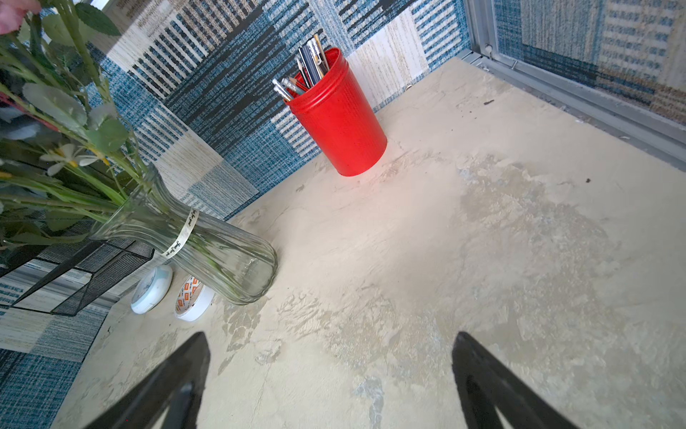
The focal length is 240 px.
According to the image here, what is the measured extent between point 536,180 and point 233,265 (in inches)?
15.18

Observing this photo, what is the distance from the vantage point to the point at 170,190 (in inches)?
22.82

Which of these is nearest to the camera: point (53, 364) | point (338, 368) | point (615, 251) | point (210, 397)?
point (615, 251)

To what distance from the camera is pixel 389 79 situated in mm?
496

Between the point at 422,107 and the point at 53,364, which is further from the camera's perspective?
the point at 53,364

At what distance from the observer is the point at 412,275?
0.889ft

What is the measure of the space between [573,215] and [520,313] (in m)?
0.100

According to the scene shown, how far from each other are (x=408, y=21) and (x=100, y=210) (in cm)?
53.2

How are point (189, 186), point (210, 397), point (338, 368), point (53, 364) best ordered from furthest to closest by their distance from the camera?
point (53, 364)
point (189, 186)
point (210, 397)
point (338, 368)

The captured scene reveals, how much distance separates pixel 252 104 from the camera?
49.0 cm

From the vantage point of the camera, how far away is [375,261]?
0.308 m

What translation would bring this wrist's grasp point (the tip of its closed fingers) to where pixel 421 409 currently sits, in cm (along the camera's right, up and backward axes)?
(6.9, -10.5, -10.8)

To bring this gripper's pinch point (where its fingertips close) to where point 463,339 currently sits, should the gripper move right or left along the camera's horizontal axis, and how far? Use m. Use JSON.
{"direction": "right", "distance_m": 0.046}

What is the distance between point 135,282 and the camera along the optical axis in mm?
722

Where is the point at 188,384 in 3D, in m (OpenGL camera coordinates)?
(-0.052, -0.055, -0.083)

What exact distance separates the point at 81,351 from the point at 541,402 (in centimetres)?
103.9

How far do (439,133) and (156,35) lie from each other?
0.487 metres

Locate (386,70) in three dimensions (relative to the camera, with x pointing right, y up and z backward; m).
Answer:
(0.095, 0.266, -0.486)

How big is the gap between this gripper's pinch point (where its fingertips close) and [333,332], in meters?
0.207

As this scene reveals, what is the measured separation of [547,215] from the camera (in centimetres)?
23.1

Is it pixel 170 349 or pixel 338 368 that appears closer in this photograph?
pixel 338 368

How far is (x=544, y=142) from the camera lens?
27.1 cm

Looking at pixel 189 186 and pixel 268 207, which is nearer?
pixel 268 207

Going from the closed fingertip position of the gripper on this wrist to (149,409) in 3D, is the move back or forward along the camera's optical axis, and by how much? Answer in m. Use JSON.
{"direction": "back", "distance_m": 0.029}

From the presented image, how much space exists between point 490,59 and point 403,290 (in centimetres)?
46.1

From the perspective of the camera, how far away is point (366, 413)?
0.224 m

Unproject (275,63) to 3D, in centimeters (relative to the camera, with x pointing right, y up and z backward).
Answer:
(-12.0, 26.0, -45.2)
